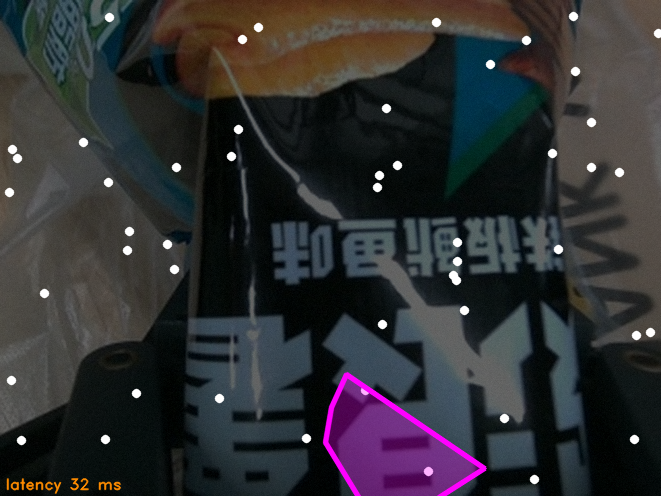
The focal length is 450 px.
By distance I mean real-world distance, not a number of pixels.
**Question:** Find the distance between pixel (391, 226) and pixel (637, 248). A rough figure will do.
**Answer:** ~18 cm

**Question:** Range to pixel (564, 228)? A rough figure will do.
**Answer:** ~21 cm

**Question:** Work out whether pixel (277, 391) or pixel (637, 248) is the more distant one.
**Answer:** Pixel (637, 248)

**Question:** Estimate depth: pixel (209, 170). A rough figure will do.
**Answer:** ~6 cm

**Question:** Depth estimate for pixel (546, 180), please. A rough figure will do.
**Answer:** ~7 cm

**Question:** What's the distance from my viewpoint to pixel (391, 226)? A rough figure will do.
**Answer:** ~6 cm

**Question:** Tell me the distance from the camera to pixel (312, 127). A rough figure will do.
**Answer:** ~6 cm

